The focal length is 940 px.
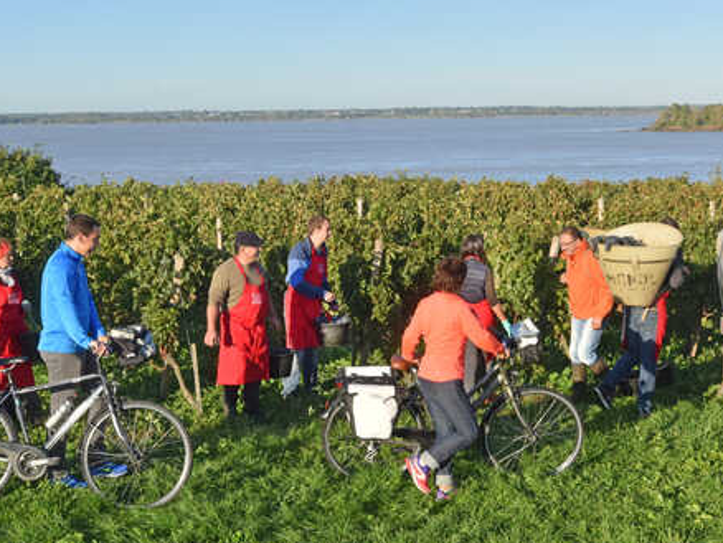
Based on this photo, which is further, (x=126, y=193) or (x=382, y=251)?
(x=126, y=193)

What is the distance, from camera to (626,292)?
29.6ft

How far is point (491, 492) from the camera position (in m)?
6.66

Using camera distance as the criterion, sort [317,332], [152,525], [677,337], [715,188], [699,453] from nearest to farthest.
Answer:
1. [152,525]
2. [699,453]
3. [317,332]
4. [677,337]
5. [715,188]

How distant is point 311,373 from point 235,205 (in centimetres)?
962

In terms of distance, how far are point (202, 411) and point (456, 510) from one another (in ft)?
11.3

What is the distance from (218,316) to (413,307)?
364 cm

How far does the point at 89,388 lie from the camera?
664 cm

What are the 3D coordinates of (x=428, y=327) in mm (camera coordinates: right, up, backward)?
(449, -377, -6401)

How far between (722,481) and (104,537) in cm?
437

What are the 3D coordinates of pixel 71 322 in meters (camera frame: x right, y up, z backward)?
(-2.03, -0.36, -6.55)

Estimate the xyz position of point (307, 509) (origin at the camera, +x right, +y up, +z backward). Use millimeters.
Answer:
(-366, -1602, -6422)

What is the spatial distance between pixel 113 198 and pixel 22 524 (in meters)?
10.9

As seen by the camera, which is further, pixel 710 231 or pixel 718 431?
pixel 710 231

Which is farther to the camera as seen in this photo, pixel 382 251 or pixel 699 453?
pixel 382 251

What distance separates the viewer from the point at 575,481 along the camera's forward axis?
274 inches

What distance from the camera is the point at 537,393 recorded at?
7.09 metres

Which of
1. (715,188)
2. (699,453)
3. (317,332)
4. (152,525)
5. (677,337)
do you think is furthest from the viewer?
(715,188)

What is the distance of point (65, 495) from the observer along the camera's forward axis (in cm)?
641

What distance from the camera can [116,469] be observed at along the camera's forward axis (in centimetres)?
652

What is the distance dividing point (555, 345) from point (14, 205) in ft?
32.2

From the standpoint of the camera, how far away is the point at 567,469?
7.17 metres

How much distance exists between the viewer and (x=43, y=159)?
33520 millimetres
